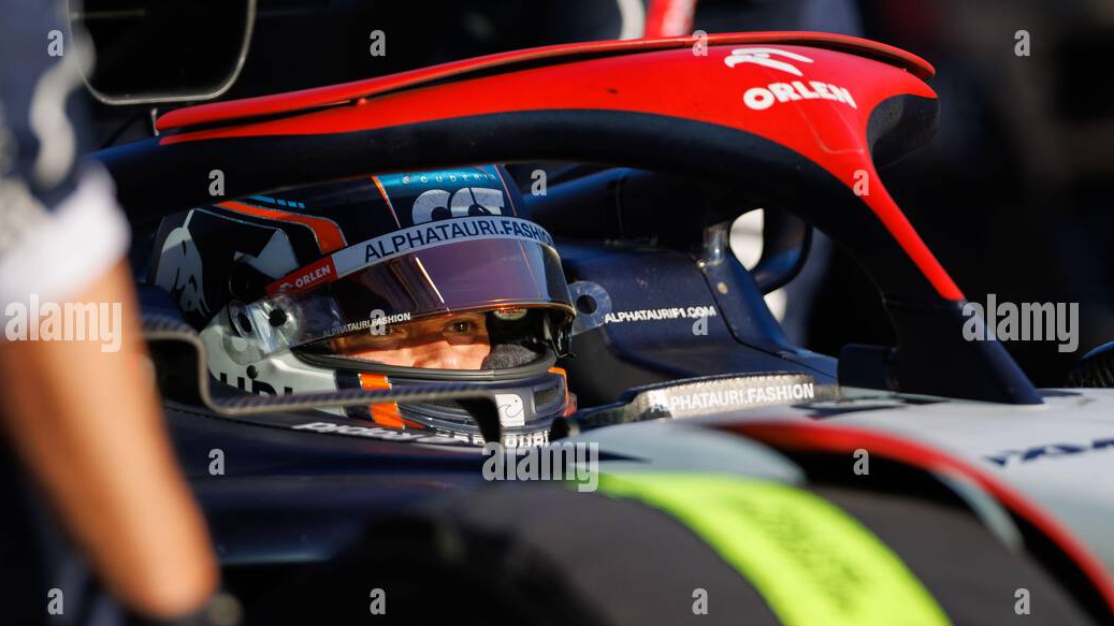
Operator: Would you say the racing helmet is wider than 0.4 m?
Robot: No
